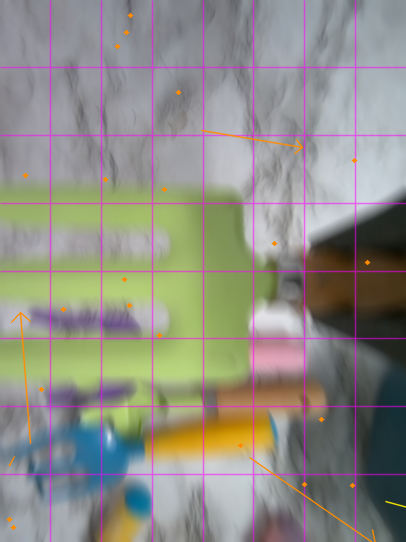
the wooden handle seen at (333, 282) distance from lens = 6.9 cm.
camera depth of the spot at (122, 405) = 18.9 cm.
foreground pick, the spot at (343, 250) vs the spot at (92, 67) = The spot at (343, 250).
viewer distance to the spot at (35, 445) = 20.2 cm.
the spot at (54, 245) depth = 21.8 cm.
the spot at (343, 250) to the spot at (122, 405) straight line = 20.0 cm.
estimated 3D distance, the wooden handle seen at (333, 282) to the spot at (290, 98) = 21.4 cm.
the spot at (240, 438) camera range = 17.4 cm.
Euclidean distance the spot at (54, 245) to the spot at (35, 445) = 19.2 cm.
